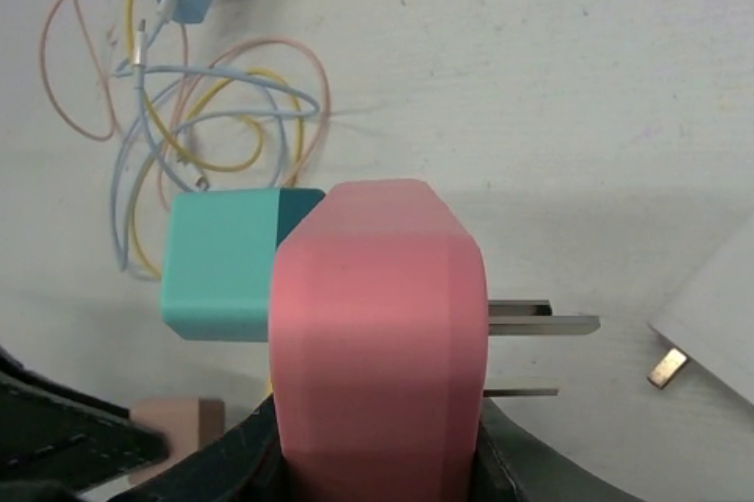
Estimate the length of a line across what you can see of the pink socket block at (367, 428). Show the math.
Actual size ≈ 2.9 cm
Edge pixels: (280, 428), (476, 428)
Apparent size = 476 - 280 = 196 px
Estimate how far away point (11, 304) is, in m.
0.490
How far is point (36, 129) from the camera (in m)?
0.521
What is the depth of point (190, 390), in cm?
37.5
